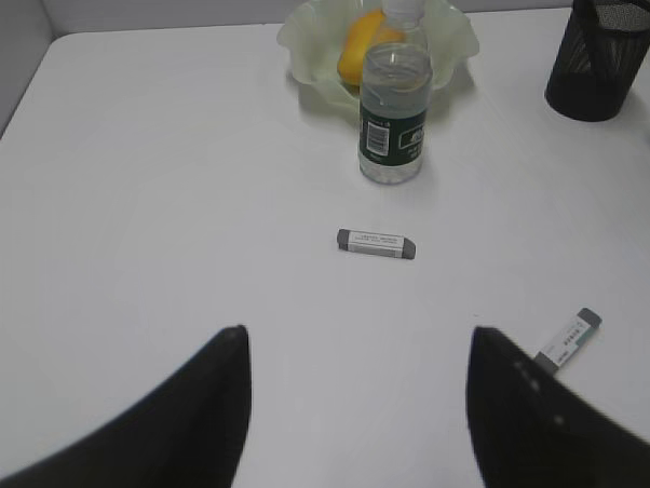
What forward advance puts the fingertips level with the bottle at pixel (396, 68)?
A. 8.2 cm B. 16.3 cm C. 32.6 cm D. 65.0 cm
C

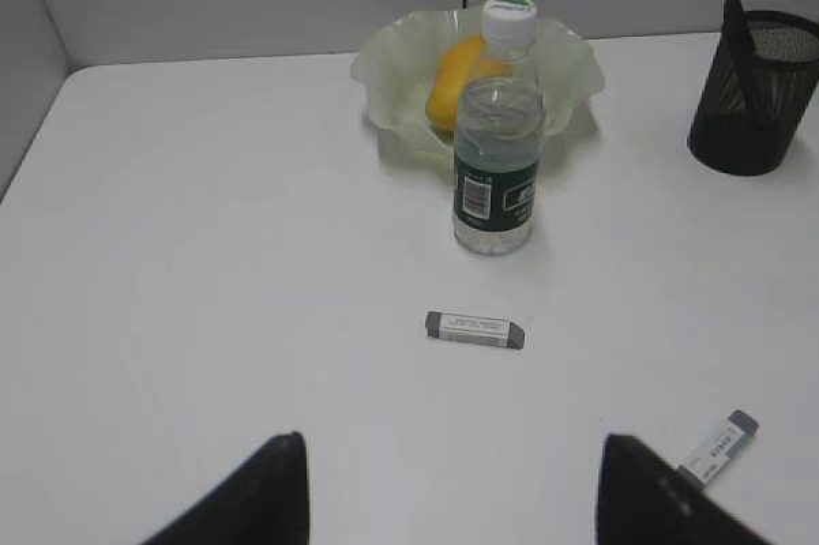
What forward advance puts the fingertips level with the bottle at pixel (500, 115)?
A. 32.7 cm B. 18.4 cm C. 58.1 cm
A

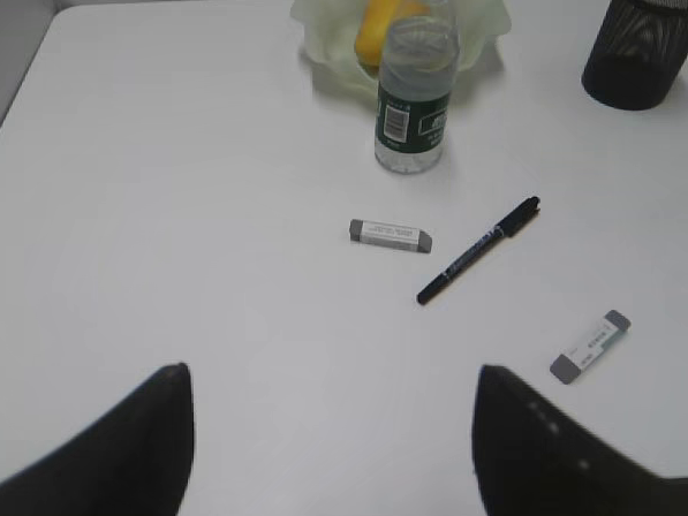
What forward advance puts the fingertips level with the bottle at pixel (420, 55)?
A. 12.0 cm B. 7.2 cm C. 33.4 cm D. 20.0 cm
C

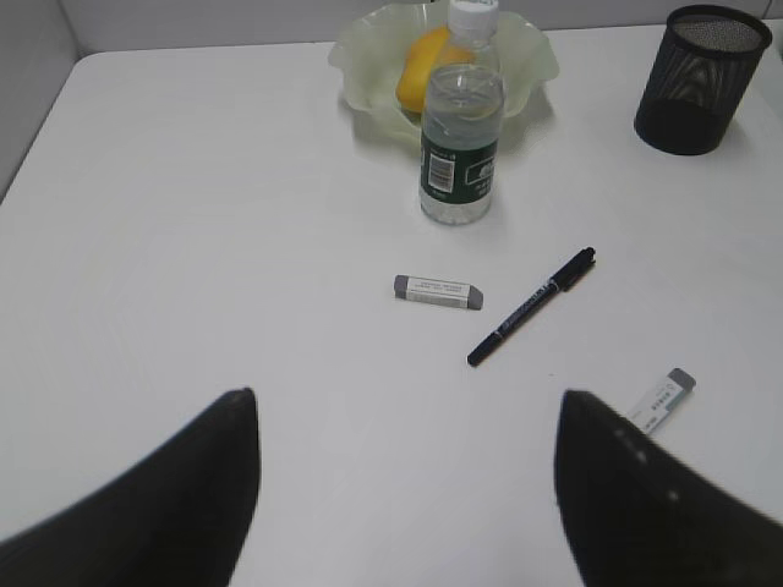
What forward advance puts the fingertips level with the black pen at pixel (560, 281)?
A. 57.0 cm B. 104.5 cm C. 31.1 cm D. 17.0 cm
C

